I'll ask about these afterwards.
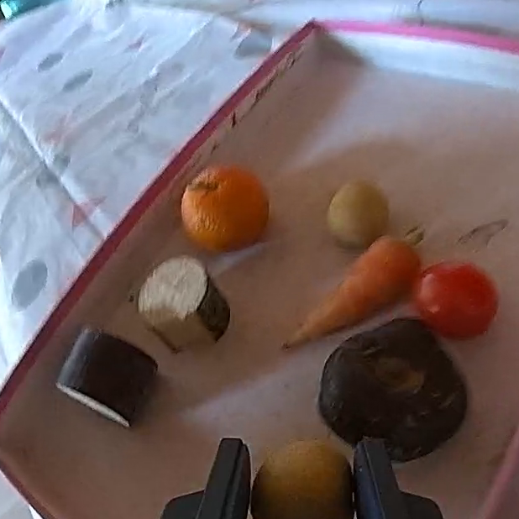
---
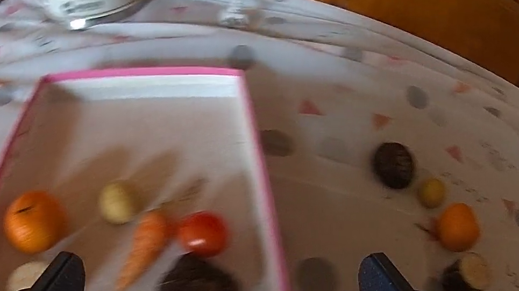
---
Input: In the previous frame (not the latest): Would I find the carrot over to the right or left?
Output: right
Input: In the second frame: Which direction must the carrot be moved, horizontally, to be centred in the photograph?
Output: right
